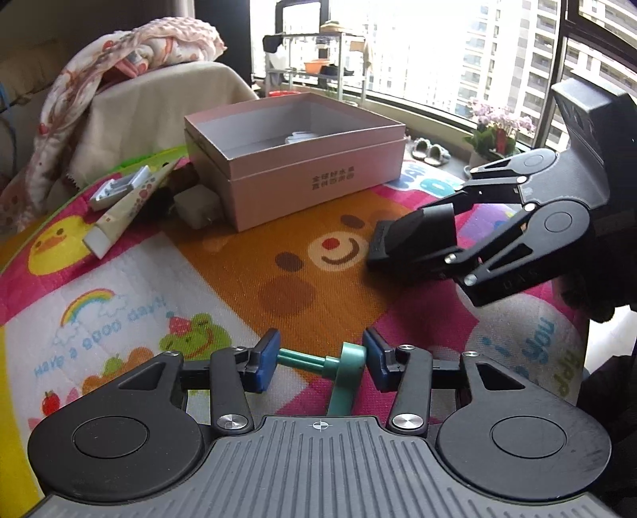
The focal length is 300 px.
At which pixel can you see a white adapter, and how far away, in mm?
[199, 205], 243 mm

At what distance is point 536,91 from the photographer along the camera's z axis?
134.4 cm

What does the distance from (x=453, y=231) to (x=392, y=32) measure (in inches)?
97.30

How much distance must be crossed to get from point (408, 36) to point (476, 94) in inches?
27.67

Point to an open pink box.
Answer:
(319, 187)

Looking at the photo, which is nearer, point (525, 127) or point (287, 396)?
point (287, 396)

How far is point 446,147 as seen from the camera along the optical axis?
5.829 ft

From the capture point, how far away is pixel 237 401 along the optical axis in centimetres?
6.9

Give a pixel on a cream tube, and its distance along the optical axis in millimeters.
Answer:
[124, 211], 222 millimeters

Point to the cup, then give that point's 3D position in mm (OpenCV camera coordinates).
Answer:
(413, 239), at (64, -16, 194)

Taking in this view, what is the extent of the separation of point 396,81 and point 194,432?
8.338 ft

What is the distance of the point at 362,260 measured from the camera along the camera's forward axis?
0.23m

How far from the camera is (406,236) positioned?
197mm

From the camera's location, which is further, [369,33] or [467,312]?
[369,33]

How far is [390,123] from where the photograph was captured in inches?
11.68

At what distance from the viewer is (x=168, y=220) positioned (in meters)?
0.26

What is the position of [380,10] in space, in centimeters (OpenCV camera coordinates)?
(49.6, -204.0, 171.8)

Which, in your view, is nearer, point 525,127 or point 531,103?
point 525,127

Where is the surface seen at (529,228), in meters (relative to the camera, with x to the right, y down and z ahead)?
(0.121, -0.020, 0.139)

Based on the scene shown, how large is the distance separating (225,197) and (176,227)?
0.194 feet

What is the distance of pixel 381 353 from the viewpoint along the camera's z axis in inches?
4.18
